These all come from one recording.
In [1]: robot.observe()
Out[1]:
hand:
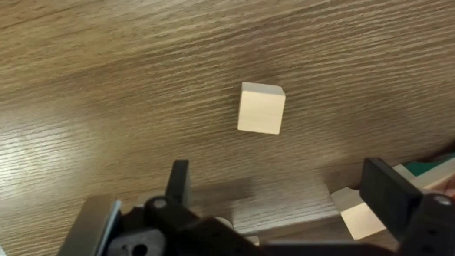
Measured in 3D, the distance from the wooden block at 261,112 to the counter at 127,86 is 4 inches.
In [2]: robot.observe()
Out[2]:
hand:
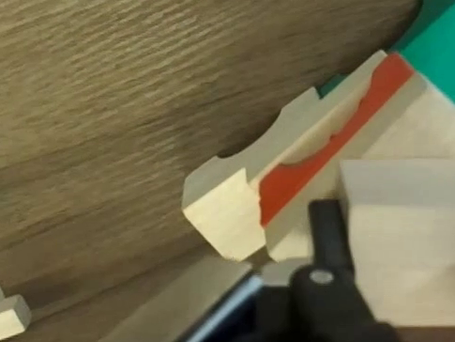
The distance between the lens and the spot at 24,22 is 10 inches.
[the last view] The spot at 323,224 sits 6 inches from the camera.
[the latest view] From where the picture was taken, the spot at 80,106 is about 10 inches away.
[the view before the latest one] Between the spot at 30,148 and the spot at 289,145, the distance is 9 inches.
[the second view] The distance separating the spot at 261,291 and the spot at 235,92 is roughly 5 inches.
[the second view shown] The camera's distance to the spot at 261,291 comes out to 5 inches.
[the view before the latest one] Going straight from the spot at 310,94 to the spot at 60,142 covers 9 inches.
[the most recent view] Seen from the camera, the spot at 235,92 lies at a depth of 10 inches.
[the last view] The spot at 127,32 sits 10 inches from the camera.
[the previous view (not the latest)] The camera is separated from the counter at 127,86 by 10 inches.
